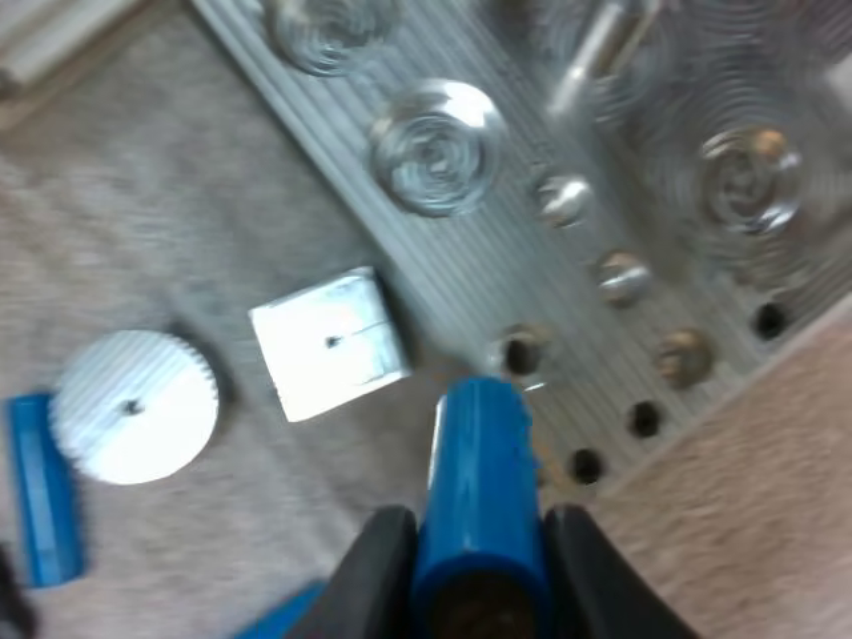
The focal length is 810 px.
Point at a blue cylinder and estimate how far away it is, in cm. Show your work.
Pixel: (51, 538)
Edge pixels: (29, 396), (59, 583)
Apparent size = √((59 - 29)² + (583 - 396)²) = 189 px
Physical size ≈ 6.3 cm
Depth = focal length × physical size / apparent size = 810 × 6.3 / 189 = 27.0 cm
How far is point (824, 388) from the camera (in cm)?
29.8
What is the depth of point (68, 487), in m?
0.279
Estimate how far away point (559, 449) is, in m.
0.237
